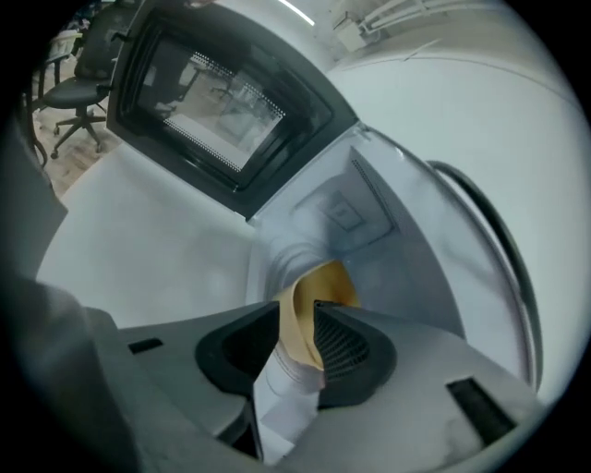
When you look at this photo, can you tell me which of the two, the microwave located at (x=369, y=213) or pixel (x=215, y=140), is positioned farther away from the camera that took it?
the microwave located at (x=369, y=213)

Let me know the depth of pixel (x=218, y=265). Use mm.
202 mm

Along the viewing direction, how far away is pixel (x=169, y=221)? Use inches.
6.5 in

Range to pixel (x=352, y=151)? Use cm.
15.3 cm

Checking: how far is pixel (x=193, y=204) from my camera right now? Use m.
0.196 m

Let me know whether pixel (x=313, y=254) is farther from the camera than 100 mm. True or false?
true

